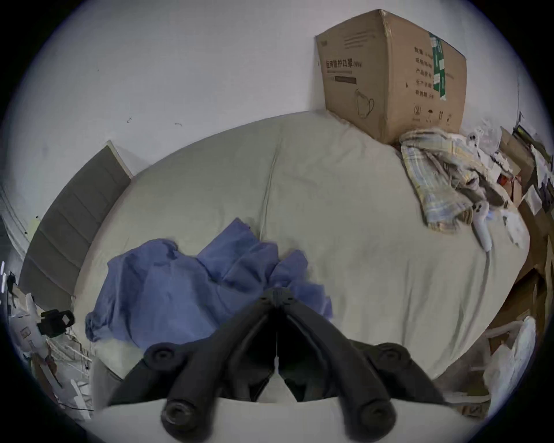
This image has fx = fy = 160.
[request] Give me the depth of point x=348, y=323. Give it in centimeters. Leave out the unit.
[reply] 17.3
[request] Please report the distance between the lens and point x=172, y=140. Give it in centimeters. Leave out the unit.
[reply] 85.5
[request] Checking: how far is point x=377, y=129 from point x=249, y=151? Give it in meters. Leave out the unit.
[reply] 0.480
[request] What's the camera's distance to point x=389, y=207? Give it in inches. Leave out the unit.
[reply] 10.9
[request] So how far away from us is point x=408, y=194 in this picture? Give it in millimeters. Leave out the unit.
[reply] 287
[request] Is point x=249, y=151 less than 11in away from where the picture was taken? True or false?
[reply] False.
